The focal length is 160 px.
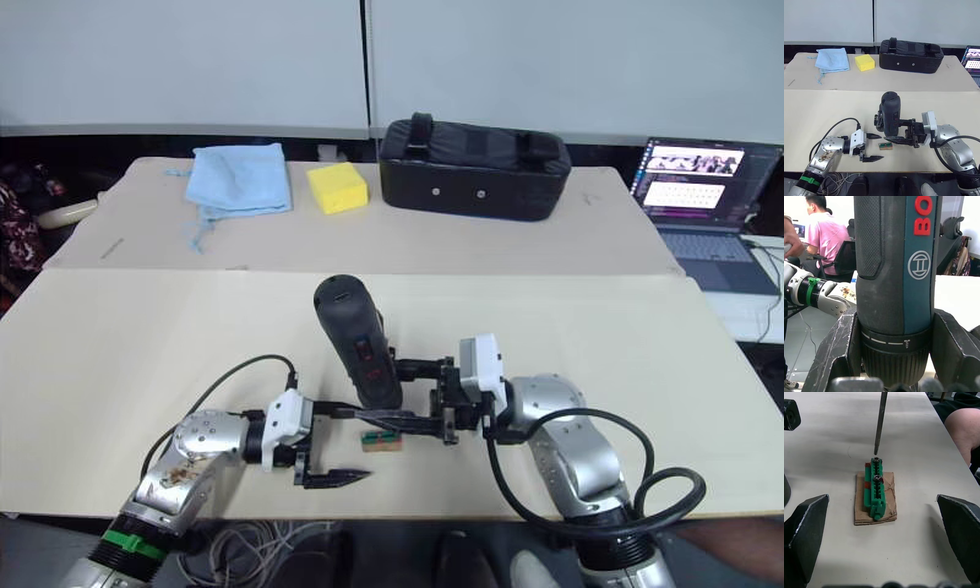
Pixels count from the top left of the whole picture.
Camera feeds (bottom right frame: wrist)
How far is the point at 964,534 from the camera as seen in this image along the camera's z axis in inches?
2.91

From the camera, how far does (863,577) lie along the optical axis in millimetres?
78

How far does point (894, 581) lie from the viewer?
79 millimetres

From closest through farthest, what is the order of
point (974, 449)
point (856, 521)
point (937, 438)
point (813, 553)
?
1. point (813, 553)
2. point (856, 521)
3. point (937, 438)
4. point (974, 449)

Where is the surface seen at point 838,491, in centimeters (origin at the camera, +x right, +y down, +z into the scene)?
(-3.3, 0.1, 11.8)

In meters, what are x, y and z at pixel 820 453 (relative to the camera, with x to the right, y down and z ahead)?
(-0.060, -0.036, 0.151)

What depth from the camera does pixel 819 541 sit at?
85 mm

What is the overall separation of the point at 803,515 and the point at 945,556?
77 millimetres

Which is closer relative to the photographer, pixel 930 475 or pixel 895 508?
pixel 895 508

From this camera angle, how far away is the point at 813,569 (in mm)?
78

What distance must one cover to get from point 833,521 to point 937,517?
6.8cm

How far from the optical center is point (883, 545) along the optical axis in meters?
0.091

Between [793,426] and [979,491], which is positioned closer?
[793,426]

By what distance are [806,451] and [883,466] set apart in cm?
7.9

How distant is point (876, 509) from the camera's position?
9.6cm

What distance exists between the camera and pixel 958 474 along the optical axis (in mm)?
143

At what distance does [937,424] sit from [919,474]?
0.120 m
